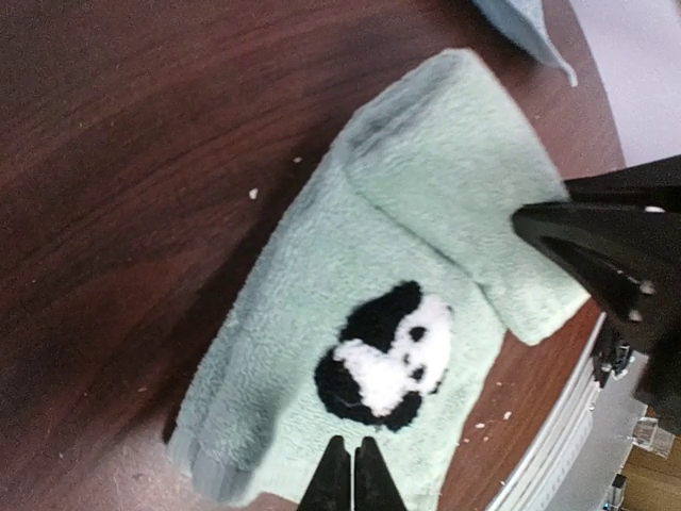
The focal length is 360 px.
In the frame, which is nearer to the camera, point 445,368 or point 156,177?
point 156,177

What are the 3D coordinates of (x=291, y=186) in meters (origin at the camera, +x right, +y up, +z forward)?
(-0.021, 0.029, 0.128)

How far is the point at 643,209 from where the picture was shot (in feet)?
0.285

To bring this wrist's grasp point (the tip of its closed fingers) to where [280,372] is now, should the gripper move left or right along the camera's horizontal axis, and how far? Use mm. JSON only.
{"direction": "left", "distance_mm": 23}

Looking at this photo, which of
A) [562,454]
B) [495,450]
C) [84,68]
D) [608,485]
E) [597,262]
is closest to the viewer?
[84,68]

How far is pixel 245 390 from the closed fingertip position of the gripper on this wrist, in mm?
38

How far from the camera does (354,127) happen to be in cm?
11.9

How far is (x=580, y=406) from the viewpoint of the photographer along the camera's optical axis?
0.303 m

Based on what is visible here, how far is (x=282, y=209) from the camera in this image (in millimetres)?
127

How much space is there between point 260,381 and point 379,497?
5.7 cm

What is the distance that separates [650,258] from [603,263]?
0.146 ft

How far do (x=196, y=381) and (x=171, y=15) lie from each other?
12.9 cm

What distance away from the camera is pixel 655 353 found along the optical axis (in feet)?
0.313

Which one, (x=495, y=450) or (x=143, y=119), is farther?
(x=495, y=450)

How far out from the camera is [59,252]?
0.281 ft

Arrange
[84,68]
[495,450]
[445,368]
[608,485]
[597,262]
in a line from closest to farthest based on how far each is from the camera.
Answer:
1. [84,68]
2. [597,262]
3. [445,368]
4. [495,450]
5. [608,485]

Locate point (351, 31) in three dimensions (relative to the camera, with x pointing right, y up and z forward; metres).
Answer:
(0.001, 0.105, 0.137)

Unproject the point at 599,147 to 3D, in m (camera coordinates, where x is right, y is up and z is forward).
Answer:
(0.268, 0.128, 0.306)

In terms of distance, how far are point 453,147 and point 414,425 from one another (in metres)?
0.113

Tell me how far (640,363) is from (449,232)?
0.618 meters

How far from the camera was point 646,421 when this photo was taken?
1.717 ft

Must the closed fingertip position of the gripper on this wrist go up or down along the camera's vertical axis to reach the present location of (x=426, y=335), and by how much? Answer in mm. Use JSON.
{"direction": "up", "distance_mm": 26}

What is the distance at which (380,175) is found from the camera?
0.111m

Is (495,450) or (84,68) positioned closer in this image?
(84,68)

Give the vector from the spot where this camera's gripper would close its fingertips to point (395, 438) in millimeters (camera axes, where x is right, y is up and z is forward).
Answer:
(18, -20, 46)

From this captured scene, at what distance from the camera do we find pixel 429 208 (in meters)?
0.124

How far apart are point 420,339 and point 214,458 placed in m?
0.085
